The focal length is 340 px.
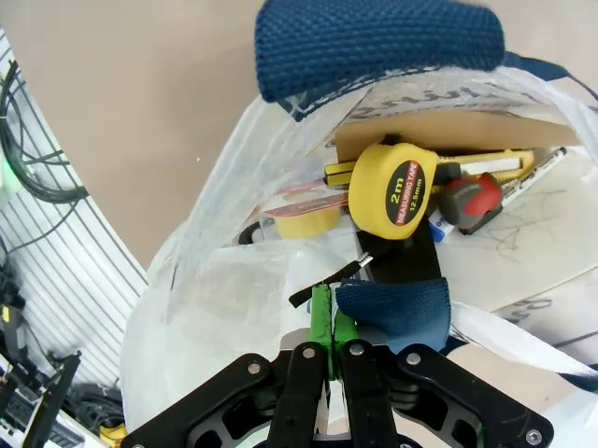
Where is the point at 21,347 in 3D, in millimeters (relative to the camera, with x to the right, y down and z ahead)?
(-641, 267, 544)

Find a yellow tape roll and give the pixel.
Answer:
(309,222)

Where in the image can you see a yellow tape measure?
(391, 192)

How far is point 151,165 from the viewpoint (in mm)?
275

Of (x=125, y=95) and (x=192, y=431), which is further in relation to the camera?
(x=125, y=95)

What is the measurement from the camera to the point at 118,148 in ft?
0.87

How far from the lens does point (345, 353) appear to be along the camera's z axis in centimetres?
10.1

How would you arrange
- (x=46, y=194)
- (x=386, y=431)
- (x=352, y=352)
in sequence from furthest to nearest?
(x=46, y=194) → (x=352, y=352) → (x=386, y=431)

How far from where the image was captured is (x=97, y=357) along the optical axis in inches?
23.78

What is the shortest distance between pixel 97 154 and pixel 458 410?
0.32 metres

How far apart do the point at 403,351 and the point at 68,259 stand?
2.032ft

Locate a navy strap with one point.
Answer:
(397, 313)

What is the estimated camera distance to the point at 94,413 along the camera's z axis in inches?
24.84

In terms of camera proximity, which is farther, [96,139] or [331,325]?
[96,139]

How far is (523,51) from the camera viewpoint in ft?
0.88

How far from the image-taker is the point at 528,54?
26.9 cm

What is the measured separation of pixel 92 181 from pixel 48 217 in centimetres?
32.0

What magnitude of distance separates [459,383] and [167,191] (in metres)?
0.27

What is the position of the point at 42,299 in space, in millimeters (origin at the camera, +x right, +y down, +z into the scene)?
(-536, 142, 541)

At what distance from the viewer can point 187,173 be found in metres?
0.28
